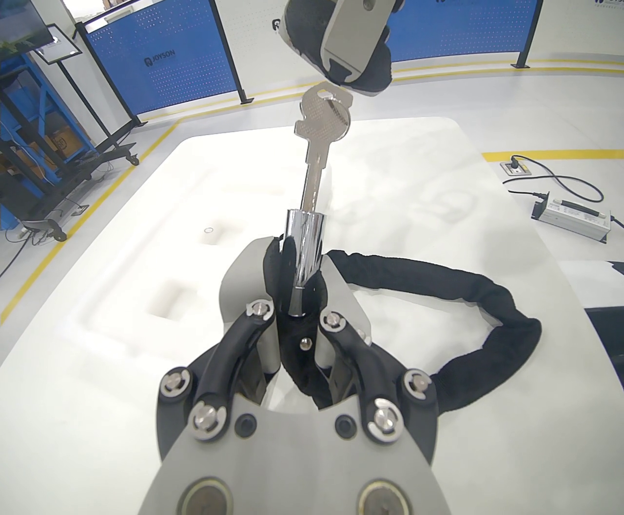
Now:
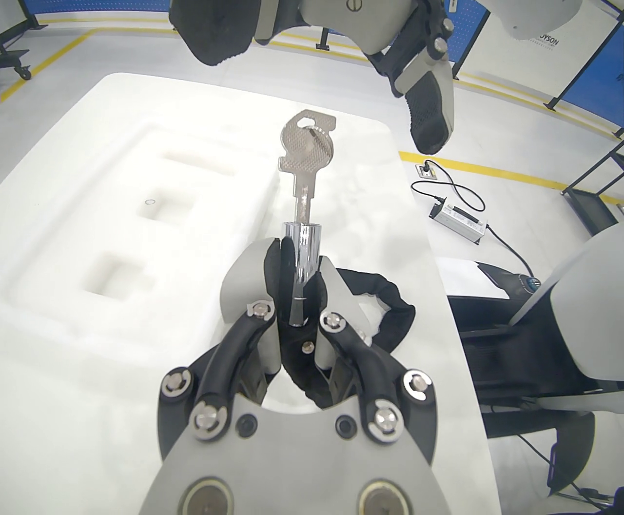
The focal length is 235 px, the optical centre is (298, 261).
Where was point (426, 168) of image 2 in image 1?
[514, 164]
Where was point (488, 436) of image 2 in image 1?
out of view
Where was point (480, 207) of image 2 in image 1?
[597, 196]
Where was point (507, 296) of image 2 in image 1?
out of view
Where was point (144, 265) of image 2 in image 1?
[201, 287]
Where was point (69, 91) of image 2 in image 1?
hidden
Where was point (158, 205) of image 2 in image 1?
[217, 233]
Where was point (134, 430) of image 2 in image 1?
hidden
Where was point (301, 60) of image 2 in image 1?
[353, 96]
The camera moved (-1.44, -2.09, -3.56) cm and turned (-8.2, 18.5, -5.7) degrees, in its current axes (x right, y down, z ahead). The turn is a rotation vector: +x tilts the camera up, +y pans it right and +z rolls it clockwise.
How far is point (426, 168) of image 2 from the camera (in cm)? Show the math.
Match in image 1: (514, 164)
Lens distortion: too large to triangulate
Depth ≈ 150.2 cm
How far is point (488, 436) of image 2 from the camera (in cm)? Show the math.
Match in image 1: out of view, so can't triangulate
Depth ≈ 42.9 cm
